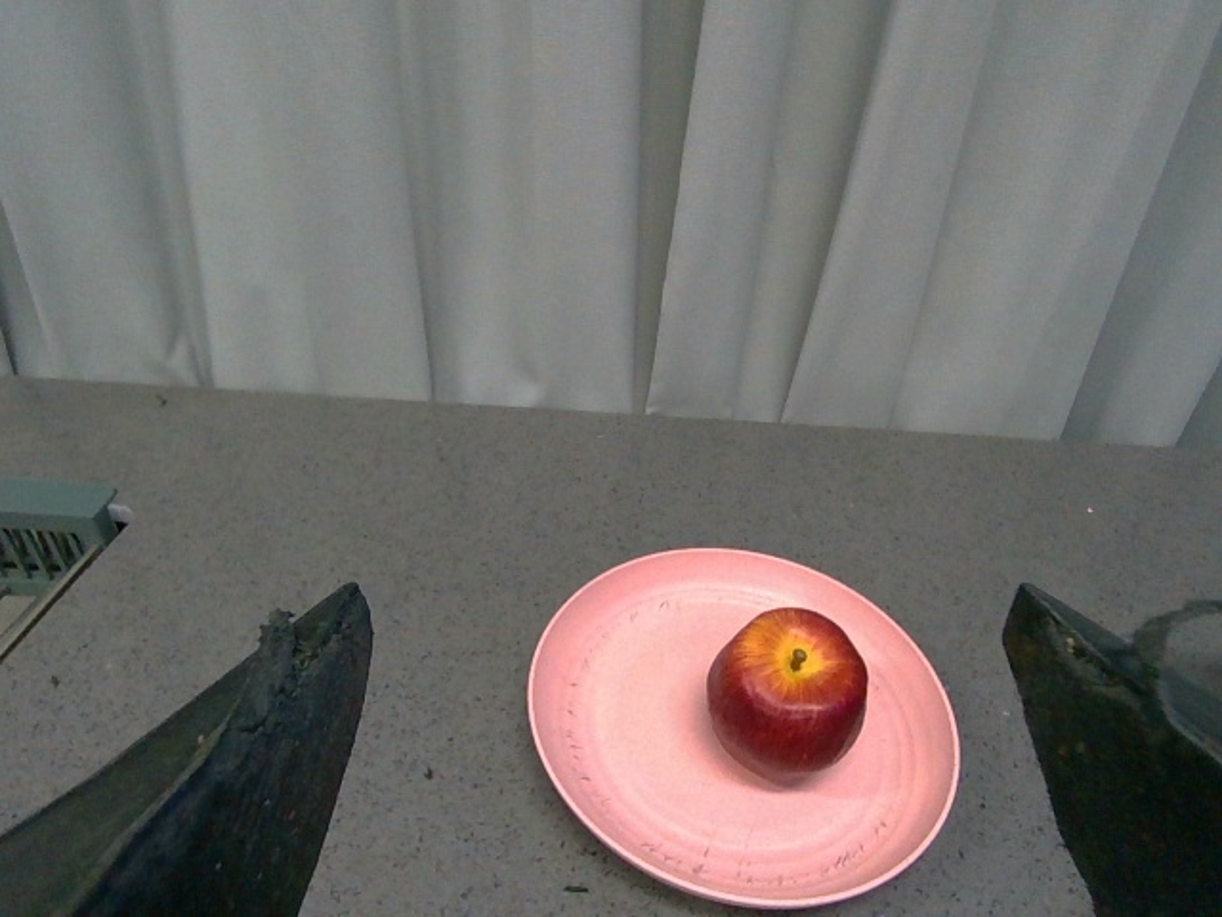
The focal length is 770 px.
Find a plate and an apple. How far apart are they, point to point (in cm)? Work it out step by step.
Plate: at (632, 705), depth ≈ 42.5 cm
Apple: at (787, 690), depth ≈ 35.7 cm
Difference in the image plane ≈ 7.6 cm
Depth difference = 42.5 - 35.7 = 6.8 cm
Total distance = sqrt(difference in the image plane^2 + depth difference^2) = sqrt(7.6^2 + 6.8^2) = 10.2 cm
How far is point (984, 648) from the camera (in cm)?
48.5
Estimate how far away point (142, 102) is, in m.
0.587
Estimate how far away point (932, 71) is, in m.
0.528
